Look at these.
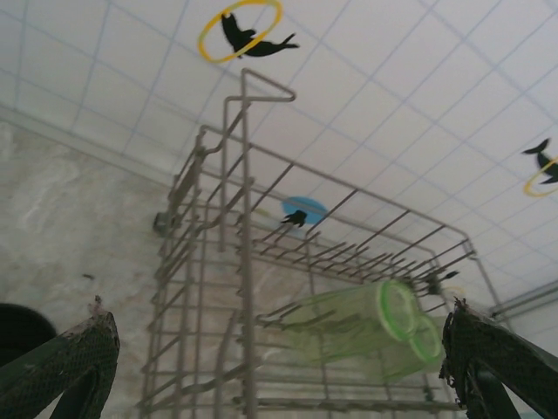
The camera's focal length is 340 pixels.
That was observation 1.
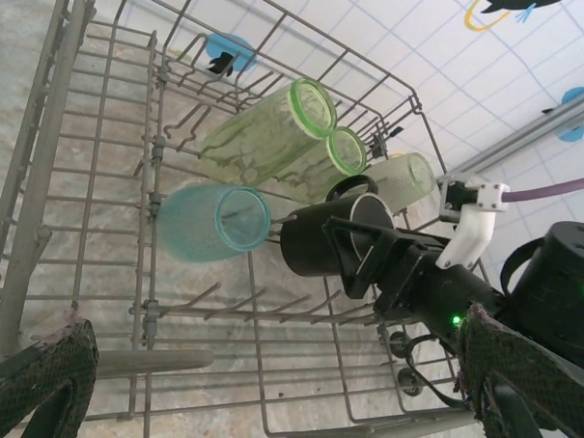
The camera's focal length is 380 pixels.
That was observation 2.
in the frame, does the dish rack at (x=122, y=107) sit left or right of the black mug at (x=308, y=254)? left
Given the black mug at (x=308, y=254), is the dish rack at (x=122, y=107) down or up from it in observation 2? up
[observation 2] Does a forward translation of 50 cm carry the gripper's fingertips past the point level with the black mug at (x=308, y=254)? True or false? true
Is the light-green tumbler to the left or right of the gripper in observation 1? right
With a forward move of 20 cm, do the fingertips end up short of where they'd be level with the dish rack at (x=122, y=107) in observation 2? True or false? true
